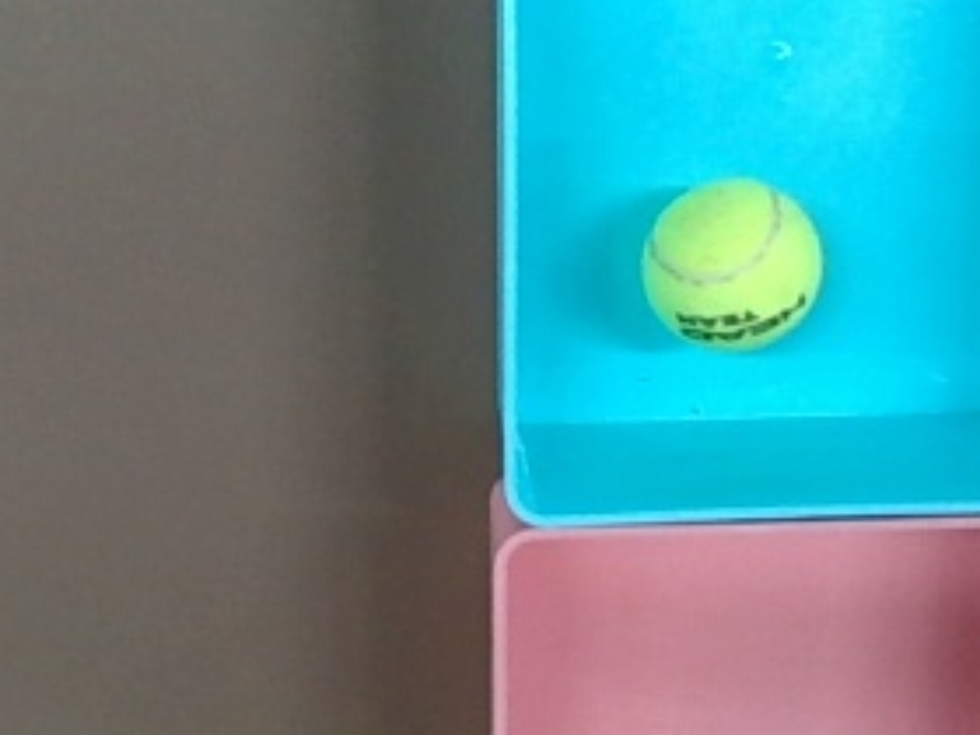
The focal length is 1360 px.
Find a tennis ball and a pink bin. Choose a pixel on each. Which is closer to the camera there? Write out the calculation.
Tennis ball: at (729, 267), depth ≈ 49.8 cm
Pink bin: at (883, 722), depth ≈ 58.7 cm
Compare the depths: 49.8 < 58.7
Closer: tennis ball
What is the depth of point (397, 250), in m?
0.551
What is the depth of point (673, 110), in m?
0.540
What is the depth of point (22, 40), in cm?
53.7
